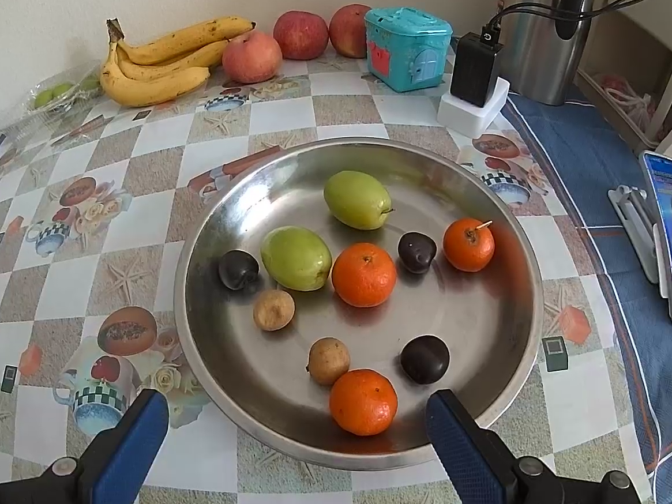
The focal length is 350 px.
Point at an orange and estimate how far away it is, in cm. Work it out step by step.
Position in the image: (364, 274)
Edge pixels: (335, 261), (392, 290)
Size in pixels = sqrt((392 - 335)**2 + (290 - 261)**2) = 64 px
Actual size ~ 3.9 cm
Depth = focal length * actual size / size in pixels = 350 * 3.9 / 64 = 21.3 cm
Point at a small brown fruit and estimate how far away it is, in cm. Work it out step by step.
Position in the image: (329, 360)
Edge pixels: (310, 374), (344, 345)
Size in pixels = sqrt((344 - 310)**2 + (374 - 345)**2) = 45 px
Actual size ~ 2.5 cm
Depth = focal length * actual size / size in pixels = 350 * 2.5 / 45 = 19.4 cm
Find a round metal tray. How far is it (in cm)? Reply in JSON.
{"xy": [486, 315], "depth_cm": 21.1}
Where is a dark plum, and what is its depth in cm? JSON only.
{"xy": [425, 354], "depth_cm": 18.8}
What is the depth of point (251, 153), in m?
0.31
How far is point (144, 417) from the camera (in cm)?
9.2
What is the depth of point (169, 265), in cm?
26.4
